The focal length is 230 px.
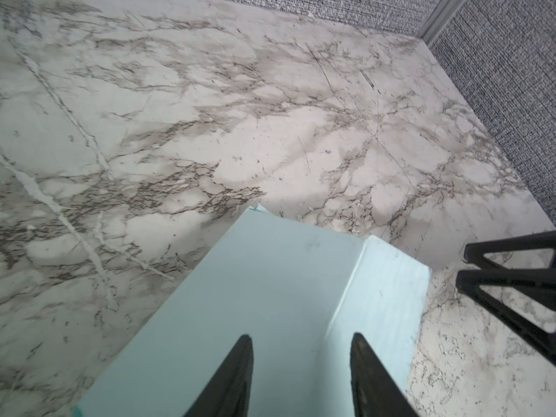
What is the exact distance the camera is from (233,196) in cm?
24.4

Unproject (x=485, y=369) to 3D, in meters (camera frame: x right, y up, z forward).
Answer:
(0.237, -0.172, 0.239)

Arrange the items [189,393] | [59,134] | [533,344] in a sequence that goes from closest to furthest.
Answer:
[189,393] → [533,344] → [59,134]

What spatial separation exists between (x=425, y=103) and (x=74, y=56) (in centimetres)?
53.4

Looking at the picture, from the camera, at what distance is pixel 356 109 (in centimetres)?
36.7

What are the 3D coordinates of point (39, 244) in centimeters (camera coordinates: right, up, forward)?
(-17.1, -2.5, 18.6)

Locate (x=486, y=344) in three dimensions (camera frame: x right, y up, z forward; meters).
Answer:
(0.251, -0.154, 0.253)

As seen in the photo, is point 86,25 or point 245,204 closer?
point 245,204

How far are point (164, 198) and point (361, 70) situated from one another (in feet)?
1.307

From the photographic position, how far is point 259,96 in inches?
12.40

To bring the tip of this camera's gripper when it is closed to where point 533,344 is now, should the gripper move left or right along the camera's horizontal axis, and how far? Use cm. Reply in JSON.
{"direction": "right", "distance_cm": 16.3}

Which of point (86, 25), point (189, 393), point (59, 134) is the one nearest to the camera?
point (189, 393)

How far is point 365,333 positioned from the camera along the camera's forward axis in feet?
0.344

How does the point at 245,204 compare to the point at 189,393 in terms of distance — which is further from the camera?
the point at 245,204

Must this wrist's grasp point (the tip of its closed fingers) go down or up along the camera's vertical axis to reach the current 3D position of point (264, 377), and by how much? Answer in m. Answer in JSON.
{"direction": "down", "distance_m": 0.018}

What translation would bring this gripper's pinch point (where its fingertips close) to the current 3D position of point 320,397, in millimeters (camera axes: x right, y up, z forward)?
(9, -19, 0)

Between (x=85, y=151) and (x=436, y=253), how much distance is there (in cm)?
39.7

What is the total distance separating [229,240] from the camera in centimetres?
17.9

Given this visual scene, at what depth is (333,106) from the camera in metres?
0.352

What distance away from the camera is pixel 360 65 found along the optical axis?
1.401 ft

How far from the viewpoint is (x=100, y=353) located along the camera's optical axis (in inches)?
6.62

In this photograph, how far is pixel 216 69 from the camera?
0.313 m

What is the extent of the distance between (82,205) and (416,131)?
0.464 meters

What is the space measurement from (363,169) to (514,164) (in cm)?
47.9

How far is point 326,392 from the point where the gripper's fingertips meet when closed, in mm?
21

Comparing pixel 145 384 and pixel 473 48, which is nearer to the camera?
pixel 145 384

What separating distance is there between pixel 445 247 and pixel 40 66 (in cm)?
48.6
